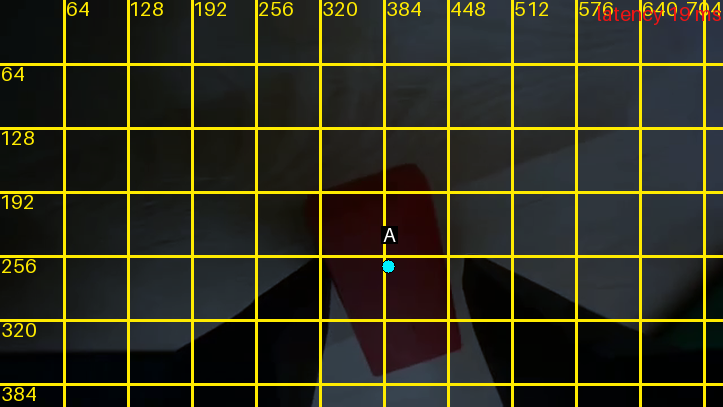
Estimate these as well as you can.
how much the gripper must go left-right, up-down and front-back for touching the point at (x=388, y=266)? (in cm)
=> left: 0.4, up: 1.0, back: 1.5
